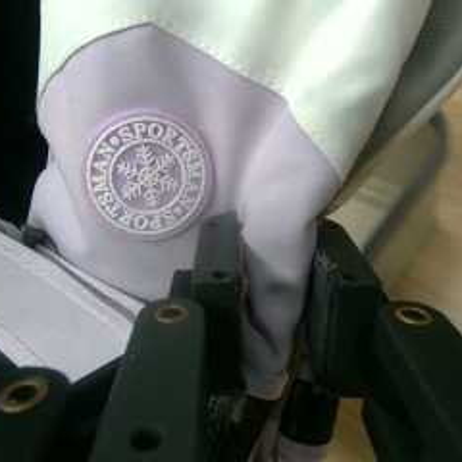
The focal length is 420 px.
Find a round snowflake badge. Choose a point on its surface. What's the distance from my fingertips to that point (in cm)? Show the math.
Where the fingertips would meet: pixel (259, 255), depth ≈ 11.2 cm
Round snowflake badge: pixel (149, 174), depth ≈ 8.9 cm
Forward = object depth − fingertip depth = 8.9 − 11.2 = -2.3 cm
Right of the fingertips ≈ -2.5 cm
Down from the fingertips ≈ -1.8 cm
Distance = √(forward² + right² + down²) = √((-2.3)² + (-2.5)² + (-1.8)²) = 3.8 cm
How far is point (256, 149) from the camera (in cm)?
8.5
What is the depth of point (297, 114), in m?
0.078
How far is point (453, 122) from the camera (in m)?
0.340
